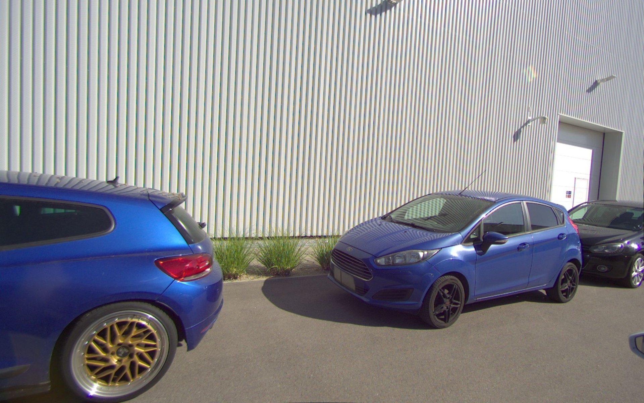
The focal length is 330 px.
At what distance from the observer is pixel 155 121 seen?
6.28m

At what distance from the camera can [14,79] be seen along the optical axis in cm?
534

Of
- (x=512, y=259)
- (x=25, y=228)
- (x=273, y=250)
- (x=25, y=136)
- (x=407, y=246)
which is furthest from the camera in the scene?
(x=25, y=136)

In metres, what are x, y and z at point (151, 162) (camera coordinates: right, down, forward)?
(-3.31, -0.77, 6.31)

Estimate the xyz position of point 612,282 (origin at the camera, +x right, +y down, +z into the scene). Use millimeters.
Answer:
(5106, 1337, 5858)

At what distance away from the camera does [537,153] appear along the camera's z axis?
12.1 meters

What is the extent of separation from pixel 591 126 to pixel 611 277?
39.2ft

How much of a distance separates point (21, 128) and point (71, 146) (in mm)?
694

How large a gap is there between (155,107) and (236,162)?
1.79 m

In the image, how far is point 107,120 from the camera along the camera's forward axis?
5920mm

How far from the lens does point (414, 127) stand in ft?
30.4

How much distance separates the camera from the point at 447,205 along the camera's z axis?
5.55 metres

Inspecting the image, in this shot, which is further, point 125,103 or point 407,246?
point 125,103

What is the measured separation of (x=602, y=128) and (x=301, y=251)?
16.4 m

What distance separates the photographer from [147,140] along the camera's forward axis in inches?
245

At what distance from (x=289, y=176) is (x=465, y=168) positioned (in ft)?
19.3

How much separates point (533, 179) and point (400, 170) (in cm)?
627

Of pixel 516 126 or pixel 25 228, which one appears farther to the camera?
pixel 516 126

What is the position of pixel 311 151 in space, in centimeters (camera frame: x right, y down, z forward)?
(-31, -118, 780)

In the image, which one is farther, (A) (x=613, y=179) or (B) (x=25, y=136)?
(A) (x=613, y=179)

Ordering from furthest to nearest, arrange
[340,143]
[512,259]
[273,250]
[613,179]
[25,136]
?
[613,179] → [340,143] → [25,136] → [273,250] → [512,259]

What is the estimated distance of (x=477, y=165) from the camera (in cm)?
1055

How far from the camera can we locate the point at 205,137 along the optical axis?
6.69 meters
